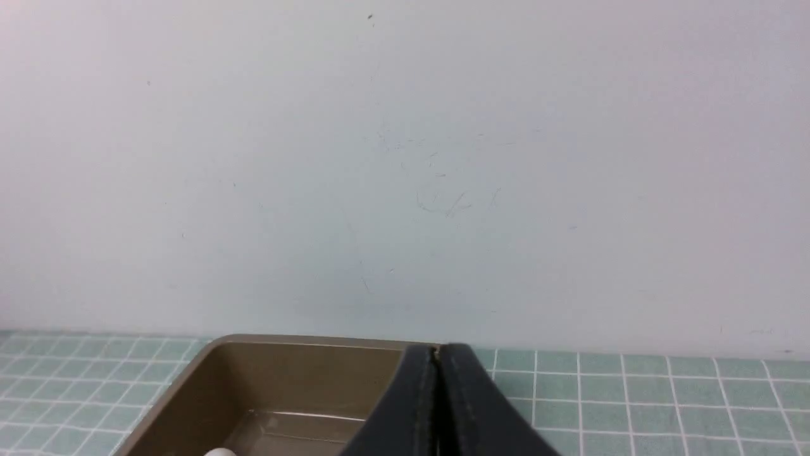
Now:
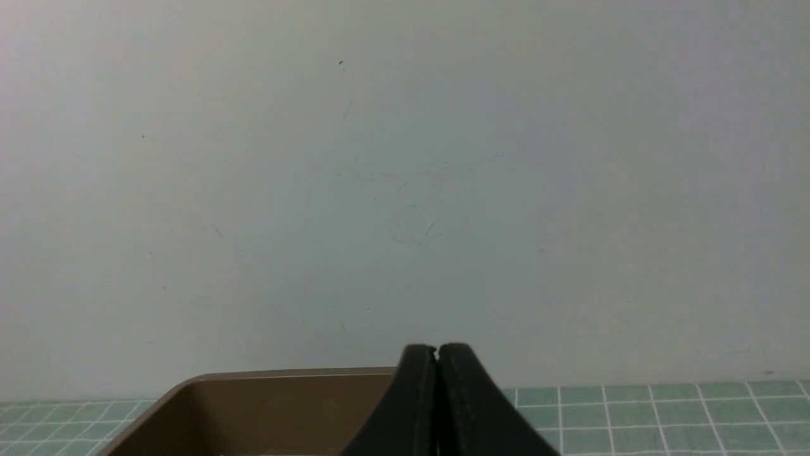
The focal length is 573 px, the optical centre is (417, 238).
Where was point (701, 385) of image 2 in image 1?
[718, 361]
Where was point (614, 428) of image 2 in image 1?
[631, 404]
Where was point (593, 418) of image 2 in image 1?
[611, 392]
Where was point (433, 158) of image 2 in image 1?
[468, 133]
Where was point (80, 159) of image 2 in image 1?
[83, 108]
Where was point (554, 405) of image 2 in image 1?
[573, 374]
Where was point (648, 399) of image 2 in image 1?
[666, 373]
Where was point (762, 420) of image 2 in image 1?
[776, 406]
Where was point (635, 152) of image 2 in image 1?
[689, 141]
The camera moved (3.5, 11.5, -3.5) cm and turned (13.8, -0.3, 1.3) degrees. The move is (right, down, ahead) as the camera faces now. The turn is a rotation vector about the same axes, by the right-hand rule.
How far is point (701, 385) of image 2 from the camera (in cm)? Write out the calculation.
In image 1: (718, 361)
Lens distortion: small
With the camera's turn undone = (718, 361) rotated by (-13.8, 0.3, -1.3) degrees = (752, 509)
Parallax in y = 509 − 385 = 124 px
Pixels from centre = 509 − 238 = 271 px
Depth = (focal length × move down − pixels from centre × move ahead) / parallax = (573 × 11.5 − 271 × (-3.5)) / 124 = (6589.5 − (-948.5)) / 124 = 7538 / 124 = 60.8 cm
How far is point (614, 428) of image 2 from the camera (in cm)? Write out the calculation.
In image 1: (631, 404)
Lens distortion: small
With the camera's turn undone = (631, 404) rotated by (-13.8, 0.3, -1.3) degrees = (663, 563)
Parallax in y = 563 − 428 = 135 px
Pixels from centre = 563 − 238 = 325 px
Depth = (focal length × move down − pixels from centre × move ahead) / parallax = (573 × 11.5 − 325 × (-3.5)) / 135 = (6589.5 − (-1137.5)) / 135 = 7727 / 135 = 57.2 cm
